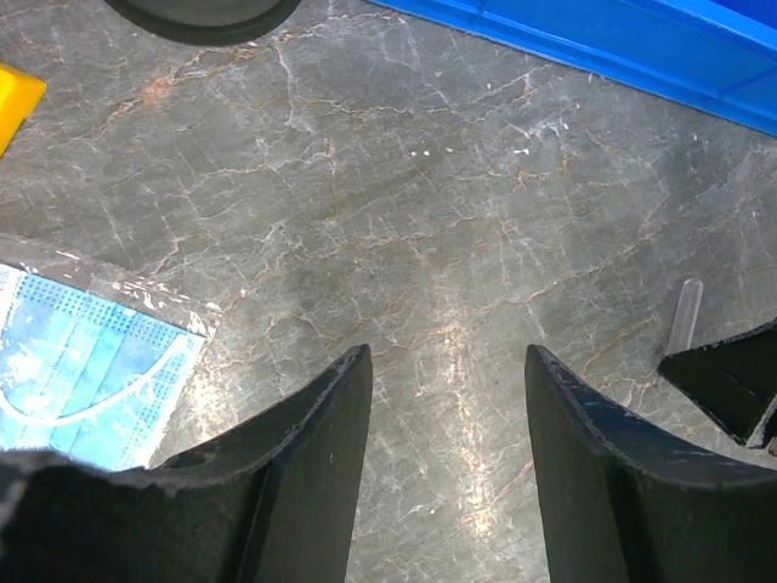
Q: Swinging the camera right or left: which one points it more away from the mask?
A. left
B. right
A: B
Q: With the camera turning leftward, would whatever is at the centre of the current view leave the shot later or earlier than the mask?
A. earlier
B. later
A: A
